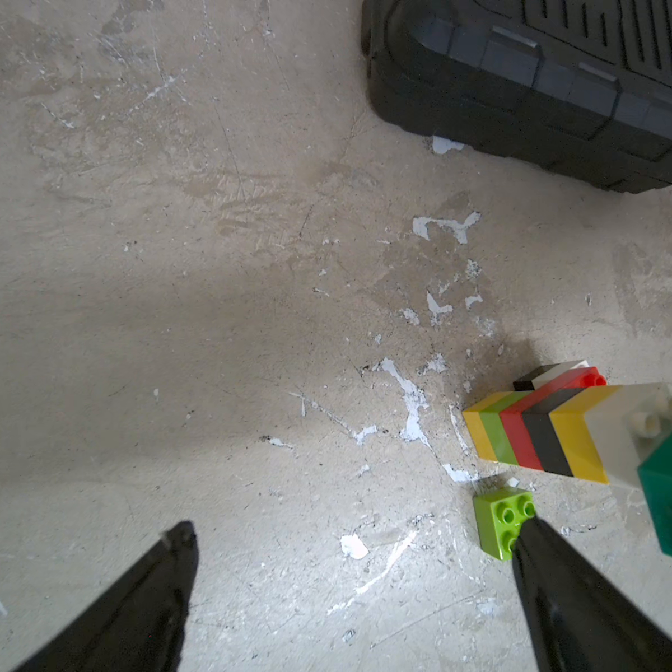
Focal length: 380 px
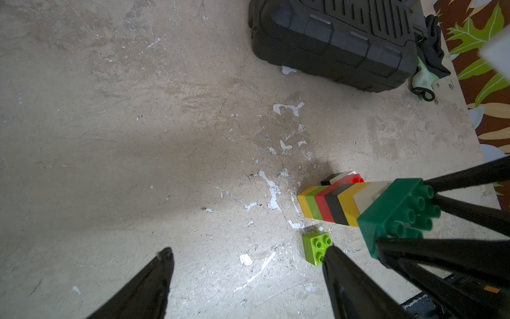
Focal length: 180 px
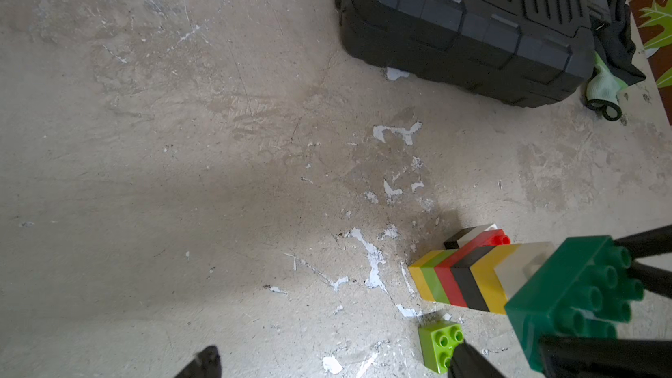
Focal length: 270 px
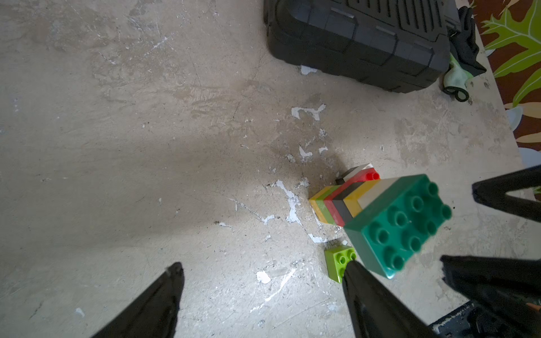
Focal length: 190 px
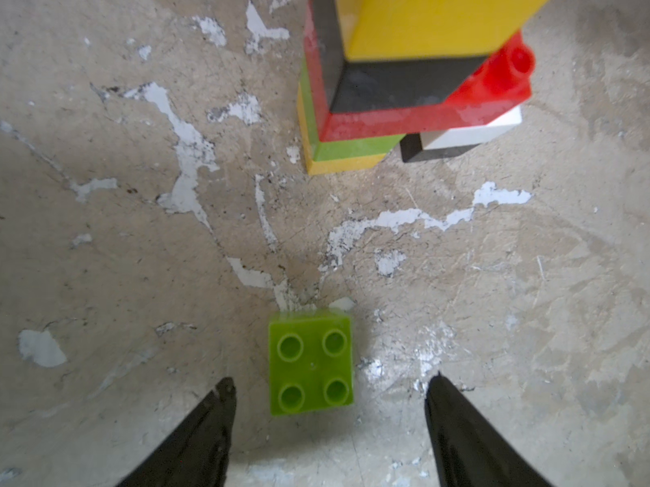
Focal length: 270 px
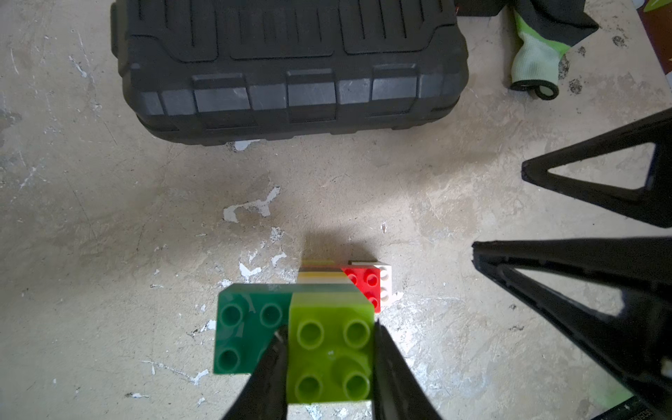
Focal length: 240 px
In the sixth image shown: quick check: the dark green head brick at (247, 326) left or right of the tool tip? left
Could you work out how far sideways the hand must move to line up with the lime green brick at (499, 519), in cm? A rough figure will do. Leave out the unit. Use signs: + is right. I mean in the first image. 8
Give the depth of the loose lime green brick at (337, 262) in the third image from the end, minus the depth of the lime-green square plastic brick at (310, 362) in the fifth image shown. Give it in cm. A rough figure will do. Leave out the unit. 12
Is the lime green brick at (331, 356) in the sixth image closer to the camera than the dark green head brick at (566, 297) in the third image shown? Yes.
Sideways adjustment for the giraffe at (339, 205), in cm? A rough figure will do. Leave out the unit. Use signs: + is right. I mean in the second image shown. 9
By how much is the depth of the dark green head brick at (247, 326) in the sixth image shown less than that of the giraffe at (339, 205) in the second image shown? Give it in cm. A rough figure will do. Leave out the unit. 9
